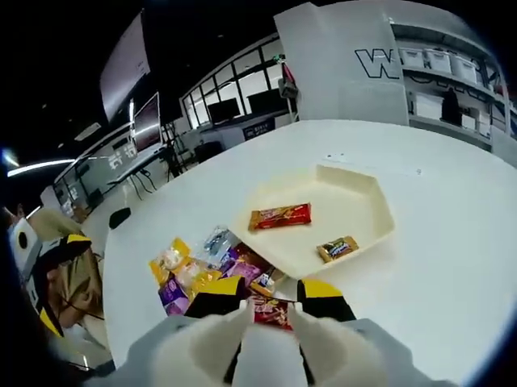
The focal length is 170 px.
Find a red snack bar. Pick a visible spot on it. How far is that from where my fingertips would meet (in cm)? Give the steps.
Where the fingertips would meet: at (282, 271), depth ≈ 12.8 cm
Red snack bar: at (287, 215), depth ≈ 22.2 cm
Forward = object depth − fingertip depth = 22.2 − 12.8 = 9.4 cm
Right of the fingertips ≈ 1.4 cm
Down from the fingertips ≈ -3.8 cm
Total distance = √(forward² + right² + down²) = √(9.4² + 1.4² + (-3.8)²) = 10.2 cm
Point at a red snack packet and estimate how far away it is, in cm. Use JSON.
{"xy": [270, 310], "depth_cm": 12.7}
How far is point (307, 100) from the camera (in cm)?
218.3
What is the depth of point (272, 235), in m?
0.218
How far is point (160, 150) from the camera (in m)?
0.557
